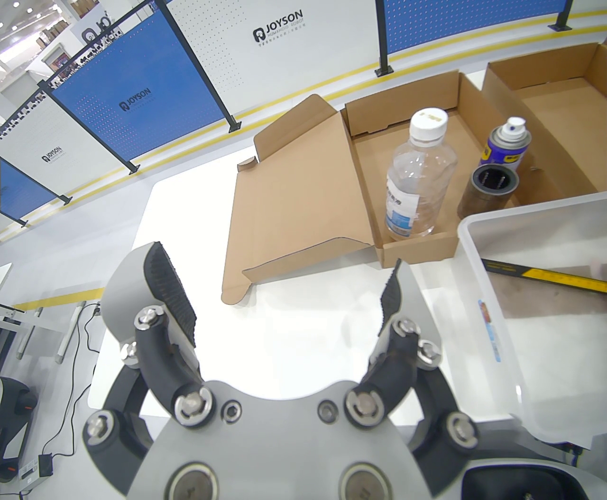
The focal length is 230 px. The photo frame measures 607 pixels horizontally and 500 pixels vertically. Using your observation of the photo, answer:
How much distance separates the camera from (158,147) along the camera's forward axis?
8.498ft

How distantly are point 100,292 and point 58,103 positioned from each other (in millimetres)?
1966

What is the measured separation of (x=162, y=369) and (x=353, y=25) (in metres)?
2.487

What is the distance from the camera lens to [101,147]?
2508 mm

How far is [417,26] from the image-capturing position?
1652 mm

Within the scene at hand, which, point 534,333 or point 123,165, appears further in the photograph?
point 123,165

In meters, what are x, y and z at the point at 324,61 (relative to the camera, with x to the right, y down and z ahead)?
(0.325, -1.674, 1.912)

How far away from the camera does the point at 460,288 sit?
0.930 feet

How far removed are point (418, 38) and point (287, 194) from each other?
93.87 inches

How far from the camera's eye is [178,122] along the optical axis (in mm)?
2352

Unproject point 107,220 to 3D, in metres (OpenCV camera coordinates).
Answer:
(-1.871, -0.341, 2.300)

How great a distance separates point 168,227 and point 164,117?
239.4 cm

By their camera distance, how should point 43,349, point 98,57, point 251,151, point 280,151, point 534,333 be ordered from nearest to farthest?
point 534,333 < point 280,151 < point 251,151 < point 43,349 < point 98,57

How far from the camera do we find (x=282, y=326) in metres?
0.349

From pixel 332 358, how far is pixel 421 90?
485 mm

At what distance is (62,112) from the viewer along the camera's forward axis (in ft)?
6.894

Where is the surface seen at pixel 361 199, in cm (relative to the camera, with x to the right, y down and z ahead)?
(10.6, -7.6, 32.1)

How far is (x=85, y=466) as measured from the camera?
43.10 inches

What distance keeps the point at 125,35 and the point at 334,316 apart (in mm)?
2649

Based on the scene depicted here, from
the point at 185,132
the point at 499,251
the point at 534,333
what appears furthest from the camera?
the point at 185,132

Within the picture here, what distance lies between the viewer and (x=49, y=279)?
7.284 feet

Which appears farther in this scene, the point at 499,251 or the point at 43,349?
the point at 43,349

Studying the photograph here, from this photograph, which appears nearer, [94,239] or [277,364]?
[277,364]
